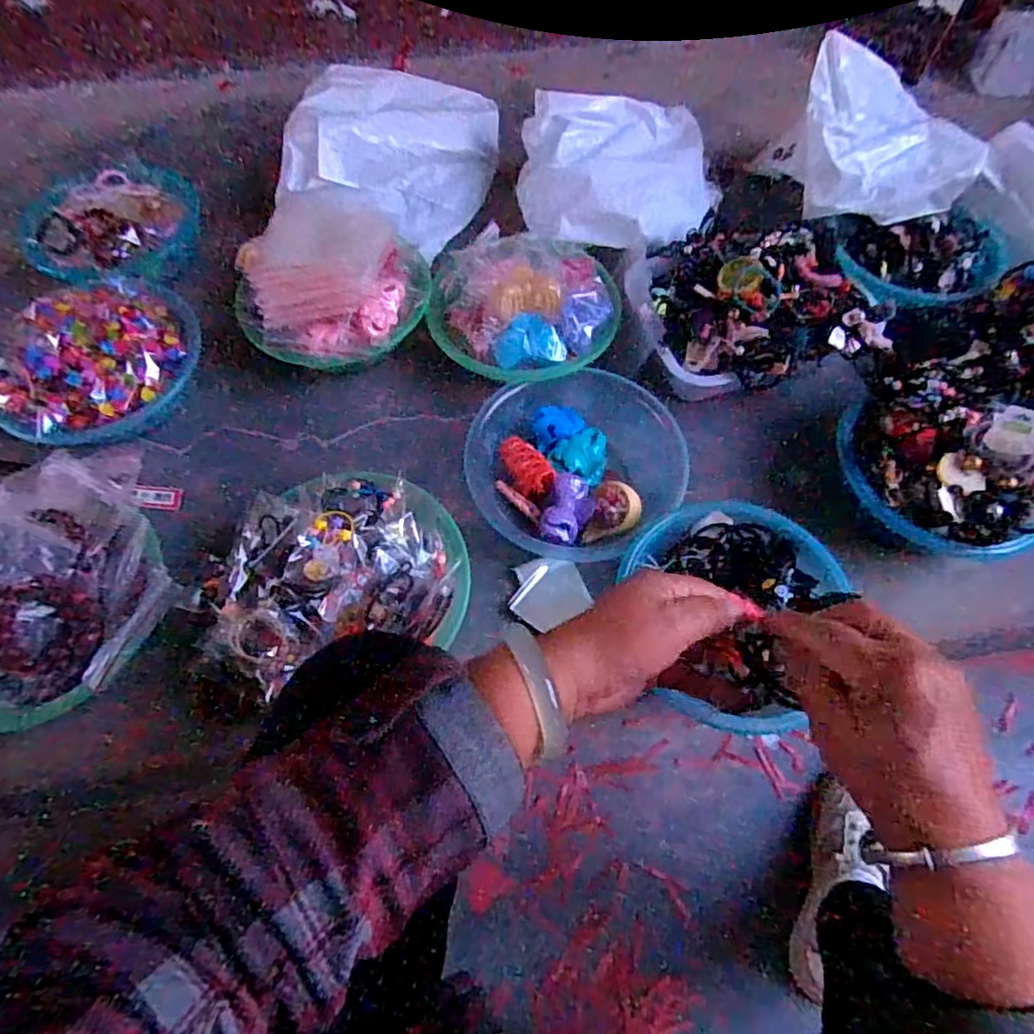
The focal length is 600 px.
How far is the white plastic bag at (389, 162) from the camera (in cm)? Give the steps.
Endpoints: (292, 112), (488, 192)
Physical size ≈ 31.2 cm
Apparent size = √((488 - 292)² + (192 - 112)²) = 212 px
Distance = focal length · physical size / apparent size = 600 · 31.2 / 212 = 88.3 cm
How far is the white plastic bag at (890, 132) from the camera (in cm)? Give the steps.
Endpoints: (836, 30), (836, 215)
Physical size ≈ 24.6 cm
Apparent size = 215 - 30 = 185 px
Distance = focal length · physical size / apparent size = 600 · 24.6 / 185 = 79.8 cm
